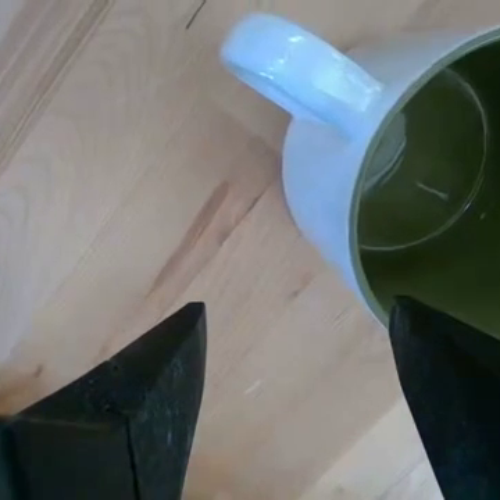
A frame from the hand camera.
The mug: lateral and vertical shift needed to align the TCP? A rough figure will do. 9 centimetres right, 3 centimetres up
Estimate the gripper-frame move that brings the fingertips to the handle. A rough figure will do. 0 centimetres left, 6 centimetres up, 3 centimetres forward
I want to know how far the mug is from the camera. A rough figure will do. 20 centimetres
